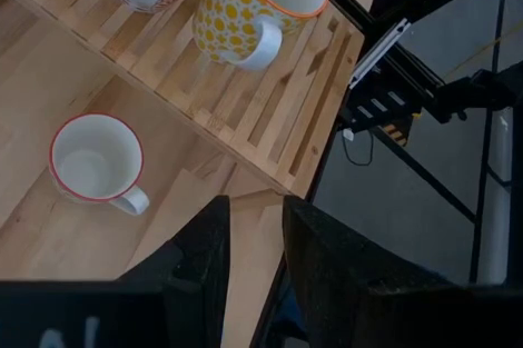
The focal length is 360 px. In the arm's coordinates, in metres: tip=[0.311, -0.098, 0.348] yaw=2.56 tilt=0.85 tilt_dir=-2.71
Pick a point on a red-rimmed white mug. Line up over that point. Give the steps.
Red-rimmed white mug: pixel (96, 159)
Where the gripper would land: (72, 260)
Gap right in the image ≈ 0.007 m
Gap up in the image ≈ 0.111 m
Image right, in the arm's axes = (cos(yaw), sin(yaw)) = (cos(2.56), sin(2.56)) = (-0.836, 0.549)
Image up, in the arm's axes = (-sin(yaw), cos(yaw)) = (-0.549, -0.836)
Move = gap right · image right + gap up · image up = 0.007 · (-0.836, 0.549) + 0.111 · (-0.549, -0.836) = (-0.067, -0.089) m
Goal = tip + move = (0.311, -0.098) + (-0.067, -0.089) = (0.244, -0.187) m
Distance to move = √((-0.067)² + (-0.089)²) = 0.111 m
Lined up already (within 0.02 m)? 0.111 ≥ 0.02, so no
